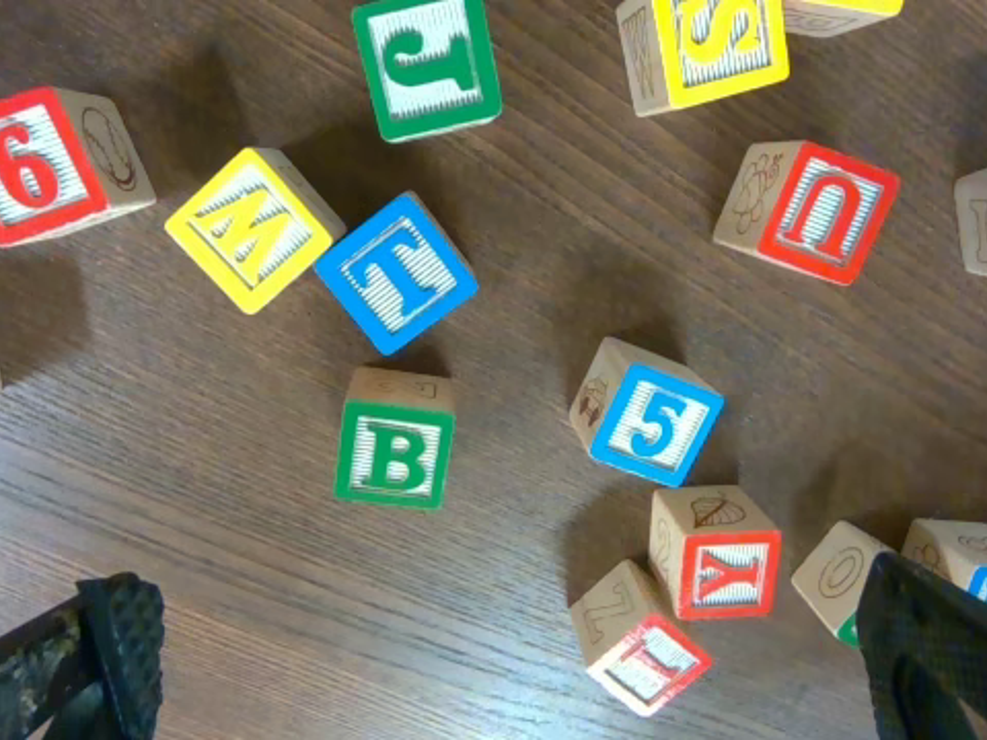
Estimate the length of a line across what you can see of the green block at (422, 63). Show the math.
Physical span ≈ 3.0 cm
Edge pixels: (367, 76), (491, 49)
Apparent span = √((491 − 367)² + (76 − 49)²) = 127 px
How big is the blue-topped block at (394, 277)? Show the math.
Physical span ≈ 3.1 cm
Edge pixels: (350, 312), (448, 236)
Apparent span = √((448 − 350)² + (312 − 236)²) = 124 px
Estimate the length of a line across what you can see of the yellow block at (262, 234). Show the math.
Physical span ≈ 3.0 cm
Edge pixels: (212, 180), (299, 274)
Apparent span = √((299 − 212)² + (274 − 180)²) = 128 px
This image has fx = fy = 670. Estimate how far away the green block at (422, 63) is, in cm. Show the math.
Depth = focal length × physical span ÷ apparent span = 670 × 3.0 ÷ 127 = 15.8 cm
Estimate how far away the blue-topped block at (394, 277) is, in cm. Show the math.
Depth = focal length × physical span ÷ apparent span = 670 × 3.1 ÷ 124 = 16.8 cm
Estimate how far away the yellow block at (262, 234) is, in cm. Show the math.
Depth = focal length × physical span ÷ apparent span = 670 × 3.0 ÷ 128 = 15.7 cm
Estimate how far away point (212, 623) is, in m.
0.231
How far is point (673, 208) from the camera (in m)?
0.199
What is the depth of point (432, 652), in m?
0.240
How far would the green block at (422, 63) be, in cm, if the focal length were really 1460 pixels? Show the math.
Depth = focal length × physical span ÷ apparent span = 1460 × 3.0 ÷ 127 = 34.5 cm
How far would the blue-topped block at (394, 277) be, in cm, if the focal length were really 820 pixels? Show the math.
Depth = focal length × physical span ÷ apparent span = 820 × 3.1 ÷ 124 = 20.5 cm
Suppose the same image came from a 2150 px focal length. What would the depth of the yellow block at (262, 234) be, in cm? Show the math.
Depth = focal length × physical span ÷ apparent span = 2150 × 3.0 ÷ 128 = 50.4 cm
